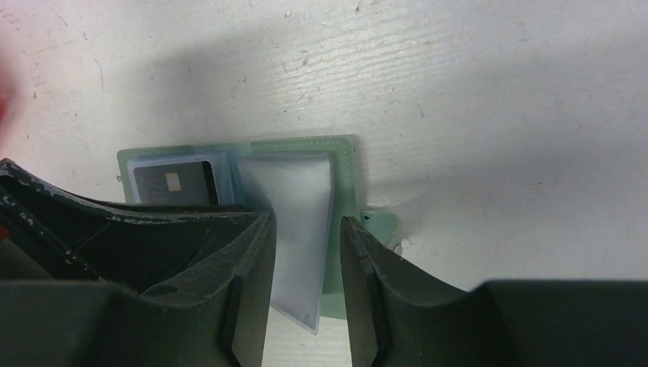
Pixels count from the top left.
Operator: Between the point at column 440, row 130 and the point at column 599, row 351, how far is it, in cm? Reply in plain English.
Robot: Straight-line distance, the point at column 599, row 351 to the point at column 440, row 130: 15.8 cm.
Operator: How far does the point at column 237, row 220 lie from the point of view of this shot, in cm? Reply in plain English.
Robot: In this image, the depth of the point at column 237, row 220 is roughly 18.3 cm.
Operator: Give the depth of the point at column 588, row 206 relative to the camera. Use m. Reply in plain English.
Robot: From where the picture was taken, the point at column 588, row 206 is about 0.170 m away.
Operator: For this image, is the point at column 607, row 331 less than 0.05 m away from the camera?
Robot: Yes
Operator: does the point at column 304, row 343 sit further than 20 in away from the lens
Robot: No
